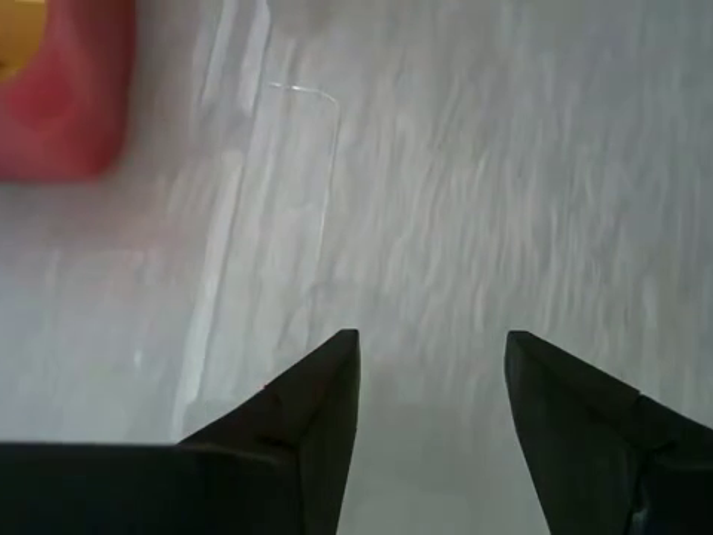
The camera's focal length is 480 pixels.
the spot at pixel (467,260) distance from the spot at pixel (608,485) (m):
0.135
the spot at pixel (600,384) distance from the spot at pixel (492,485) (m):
0.117
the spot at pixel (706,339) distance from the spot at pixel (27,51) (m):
0.268
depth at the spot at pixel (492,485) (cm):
17.4
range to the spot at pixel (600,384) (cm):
7.6
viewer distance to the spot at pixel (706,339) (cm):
19.6
